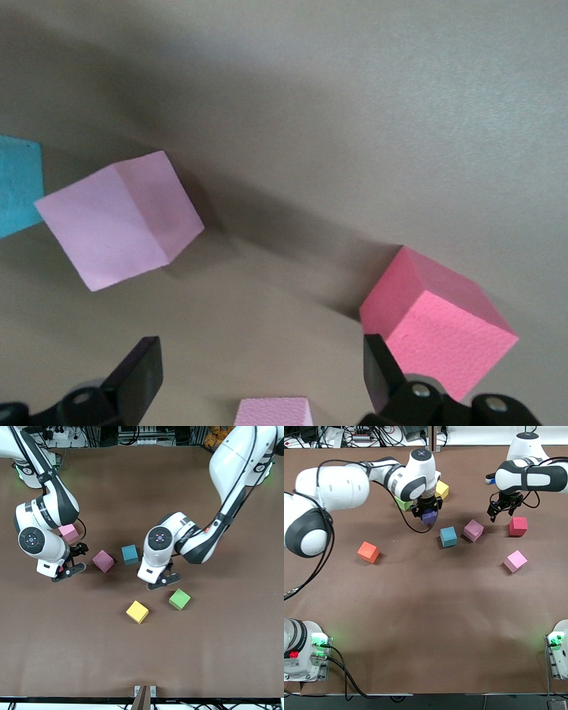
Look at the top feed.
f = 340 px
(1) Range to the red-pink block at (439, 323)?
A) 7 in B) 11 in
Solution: A)
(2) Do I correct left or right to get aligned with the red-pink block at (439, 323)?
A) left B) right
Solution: B)
